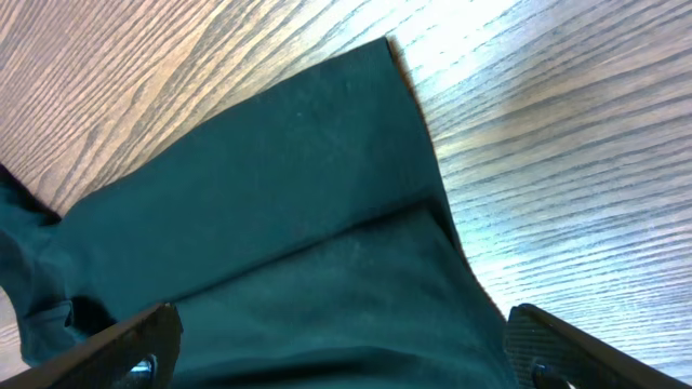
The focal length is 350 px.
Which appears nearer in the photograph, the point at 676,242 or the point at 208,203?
the point at 676,242

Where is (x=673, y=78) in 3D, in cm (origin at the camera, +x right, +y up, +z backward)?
(13.5, 4.7, -14.2)

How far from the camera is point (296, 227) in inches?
9.39

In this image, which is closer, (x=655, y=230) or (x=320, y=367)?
(x=655, y=230)

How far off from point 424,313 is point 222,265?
158 millimetres

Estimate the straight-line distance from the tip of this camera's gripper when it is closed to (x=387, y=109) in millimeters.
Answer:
123

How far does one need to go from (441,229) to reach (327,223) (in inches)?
2.84

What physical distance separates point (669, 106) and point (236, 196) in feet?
0.78

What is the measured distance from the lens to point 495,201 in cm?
18.7

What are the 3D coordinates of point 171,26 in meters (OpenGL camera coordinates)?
(-0.108, 0.105, -0.218)

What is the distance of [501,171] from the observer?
0.18 meters

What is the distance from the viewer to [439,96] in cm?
17.7

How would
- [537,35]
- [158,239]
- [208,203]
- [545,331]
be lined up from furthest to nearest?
[158,239] > [208,203] > [537,35] > [545,331]

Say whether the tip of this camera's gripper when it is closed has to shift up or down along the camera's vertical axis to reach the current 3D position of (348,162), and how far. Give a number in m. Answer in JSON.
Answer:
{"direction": "up", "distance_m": 0.053}

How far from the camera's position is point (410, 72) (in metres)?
0.18

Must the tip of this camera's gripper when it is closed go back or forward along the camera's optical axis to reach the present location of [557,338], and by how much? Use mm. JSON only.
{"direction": "back", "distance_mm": 21}

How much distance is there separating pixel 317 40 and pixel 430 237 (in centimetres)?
12.7

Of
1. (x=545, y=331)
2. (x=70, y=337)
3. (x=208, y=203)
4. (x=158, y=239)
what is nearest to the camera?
(x=545, y=331)

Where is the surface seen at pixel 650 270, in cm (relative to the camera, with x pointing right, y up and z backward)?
(15.3, -3.9, -17.3)

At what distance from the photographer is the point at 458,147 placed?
184 mm

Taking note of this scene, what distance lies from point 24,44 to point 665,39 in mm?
404

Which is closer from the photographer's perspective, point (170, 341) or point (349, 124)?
point (170, 341)

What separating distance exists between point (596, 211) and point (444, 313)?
0.10 meters

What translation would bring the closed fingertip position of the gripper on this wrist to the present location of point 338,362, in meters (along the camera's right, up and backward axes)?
(-0.003, -0.093, -0.168)

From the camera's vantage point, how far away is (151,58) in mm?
234

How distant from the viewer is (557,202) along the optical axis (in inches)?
6.93

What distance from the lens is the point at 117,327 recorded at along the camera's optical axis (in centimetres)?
7.4
